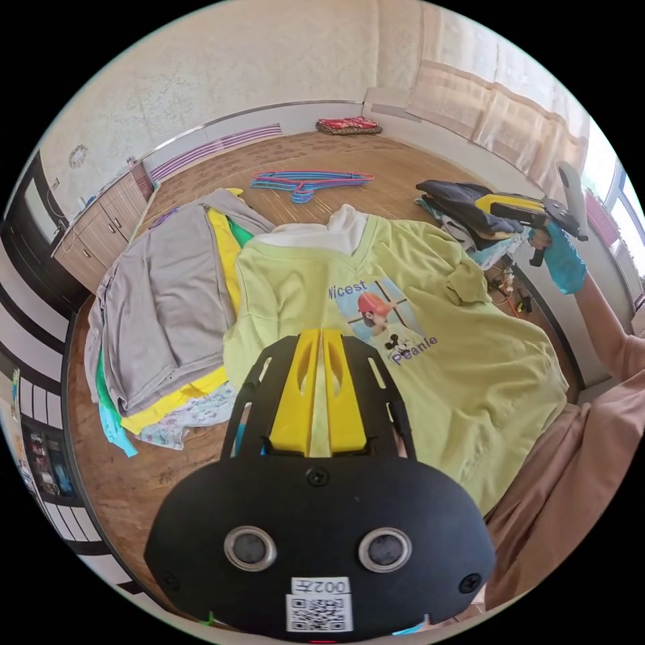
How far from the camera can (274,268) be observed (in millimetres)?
341

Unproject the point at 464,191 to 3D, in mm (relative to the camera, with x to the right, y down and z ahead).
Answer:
(470, -455, 432)

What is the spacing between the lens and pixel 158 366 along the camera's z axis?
259 millimetres

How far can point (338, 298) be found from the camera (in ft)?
1.12

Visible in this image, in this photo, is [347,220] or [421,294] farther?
[347,220]

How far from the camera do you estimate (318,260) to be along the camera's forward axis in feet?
1.15

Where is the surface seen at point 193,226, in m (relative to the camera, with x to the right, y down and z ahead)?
(-0.349, -0.268, 0.391)

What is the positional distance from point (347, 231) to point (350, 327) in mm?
237

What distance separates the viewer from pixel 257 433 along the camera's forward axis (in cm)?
6.2

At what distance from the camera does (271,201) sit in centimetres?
56.0

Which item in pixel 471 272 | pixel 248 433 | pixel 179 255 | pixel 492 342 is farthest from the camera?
pixel 179 255

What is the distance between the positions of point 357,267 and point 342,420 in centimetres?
34.3

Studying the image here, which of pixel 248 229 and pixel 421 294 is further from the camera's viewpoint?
pixel 248 229

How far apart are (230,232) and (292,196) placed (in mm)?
268

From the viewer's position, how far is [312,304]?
1.078 ft

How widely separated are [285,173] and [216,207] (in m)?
0.41

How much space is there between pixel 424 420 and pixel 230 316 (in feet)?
1.18

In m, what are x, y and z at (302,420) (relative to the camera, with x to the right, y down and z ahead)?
(-0.009, 0.036, 0.068)

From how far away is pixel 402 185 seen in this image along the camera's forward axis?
63.2 centimetres

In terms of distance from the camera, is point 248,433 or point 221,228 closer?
point 248,433

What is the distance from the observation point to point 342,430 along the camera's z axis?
65 millimetres

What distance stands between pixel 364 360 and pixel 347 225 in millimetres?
416

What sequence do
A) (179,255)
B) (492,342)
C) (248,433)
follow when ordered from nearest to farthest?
1. (248,433)
2. (492,342)
3. (179,255)
